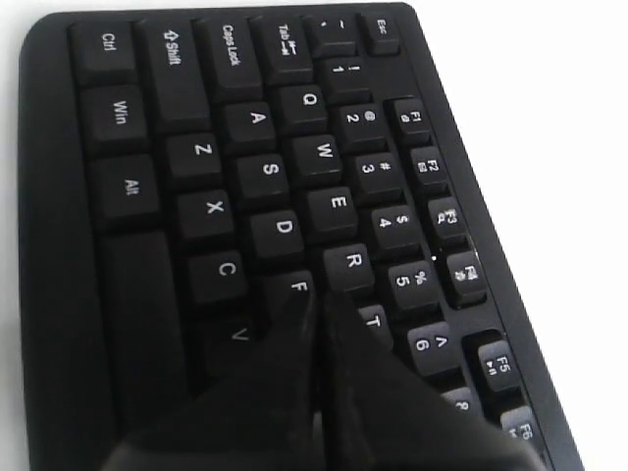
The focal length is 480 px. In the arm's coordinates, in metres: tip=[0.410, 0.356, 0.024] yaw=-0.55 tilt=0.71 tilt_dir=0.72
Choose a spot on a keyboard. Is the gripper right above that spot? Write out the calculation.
Keyboard: at (223, 161)
Going straight down, the gripper lands at: (303, 354)
Gap right in the image: about -0.026 m
Gap up in the image: about 0.057 m
Image right, in the arm's axes = (cos(yaw), sin(yaw)) = (cos(-0.55), sin(-0.55)) = (0.853, -0.523)
Image up, in the arm's axes = (-sin(yaw), cos(yaw)) = (0.523, 0.853)
Move = gap right * image right + gap up * image up = -0.026 * (0.853, -0.523) + 0.057 * (0.523, 0.853) = (0.008, 0.062) m
Goal = tip + move = (0.410, 0.356) + (0.008, 0.062) = (0.418, 0.418) m
Distance to move = sqrt(0.008^2 + 0.062^2) = 0.063 m
Lined up (within 0.02 m)? 0.063 >= 0.02, so no
